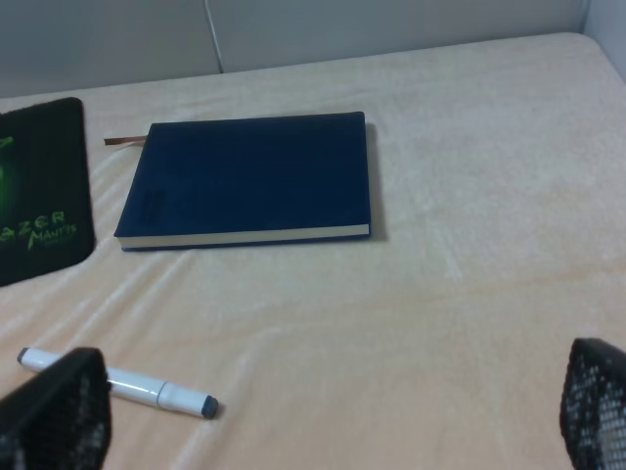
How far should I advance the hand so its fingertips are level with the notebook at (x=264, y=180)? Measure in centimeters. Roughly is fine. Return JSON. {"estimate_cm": 40}
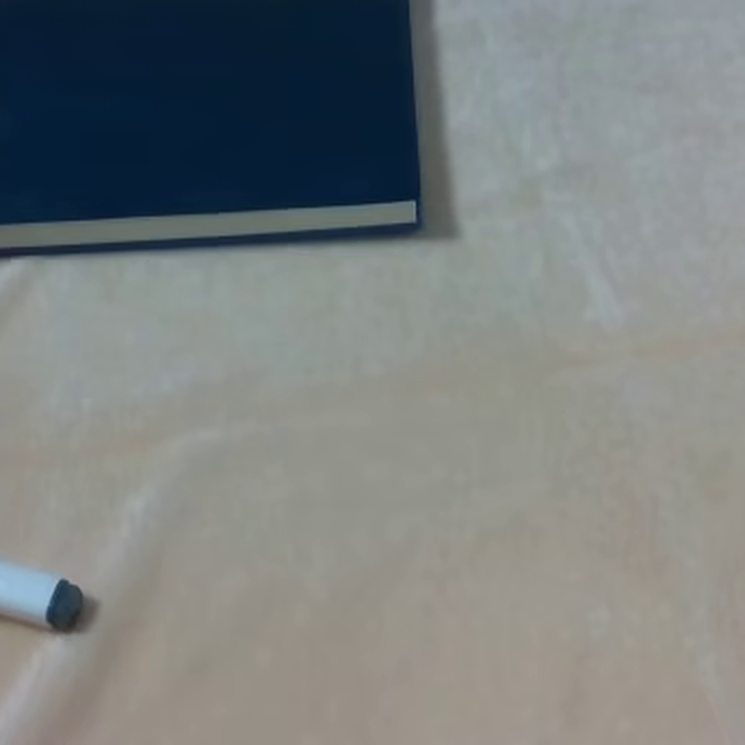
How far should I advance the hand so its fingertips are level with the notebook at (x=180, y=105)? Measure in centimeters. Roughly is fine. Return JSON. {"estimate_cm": 40}
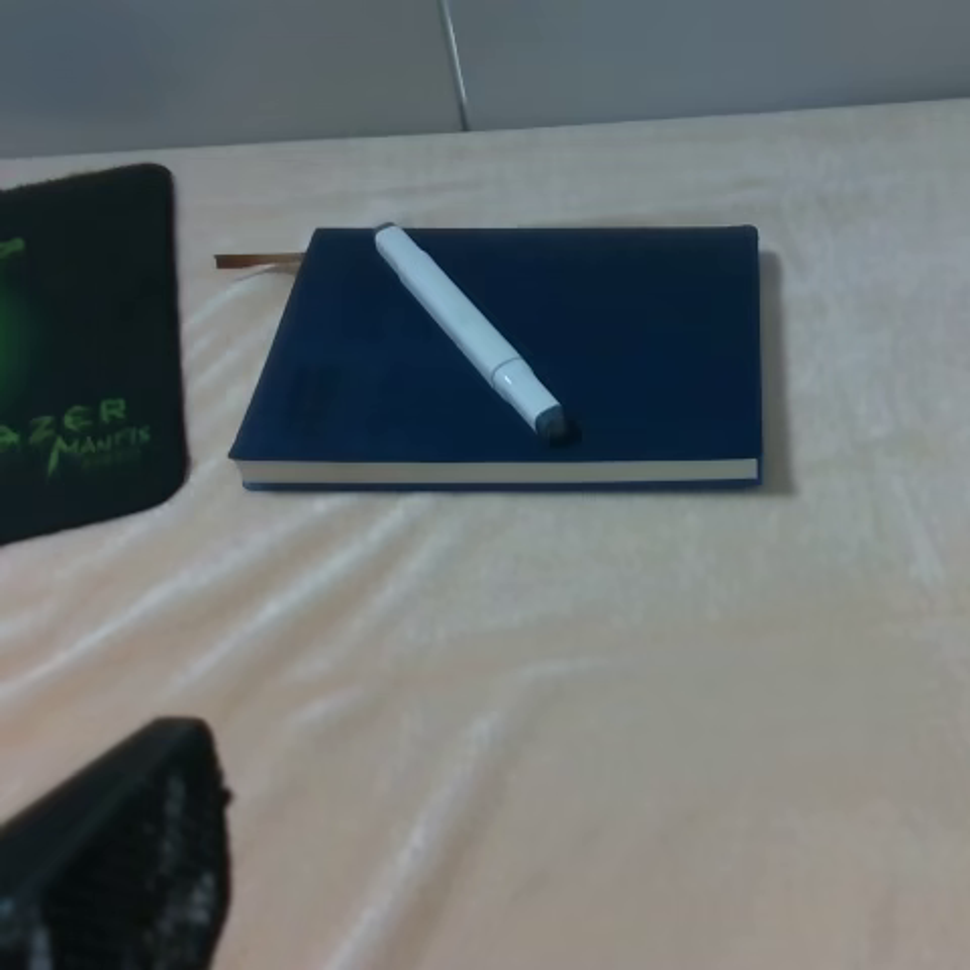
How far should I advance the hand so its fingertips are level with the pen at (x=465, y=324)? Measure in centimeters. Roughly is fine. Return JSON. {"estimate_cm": 41}
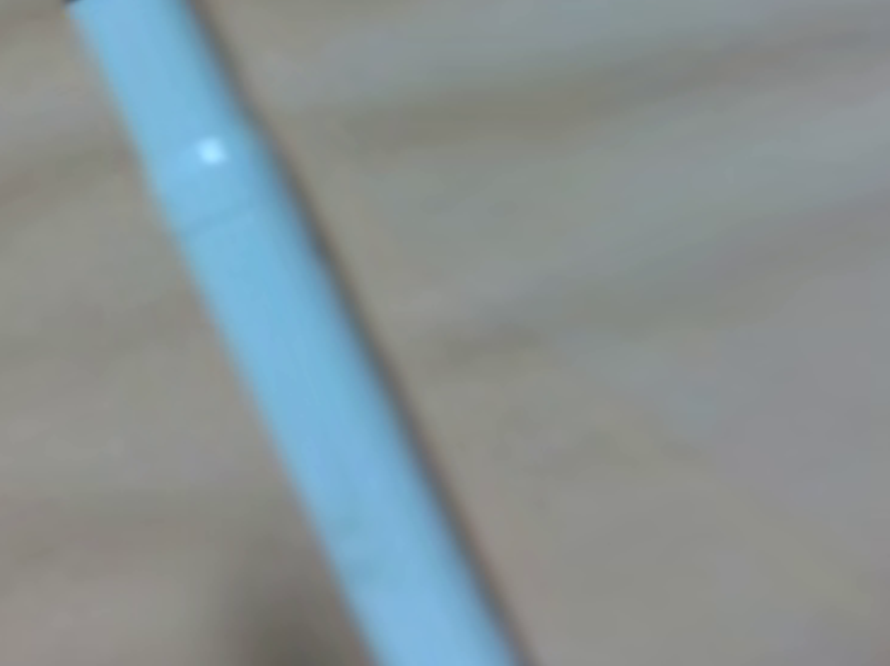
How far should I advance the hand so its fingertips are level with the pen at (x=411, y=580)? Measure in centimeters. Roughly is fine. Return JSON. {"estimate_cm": 5}
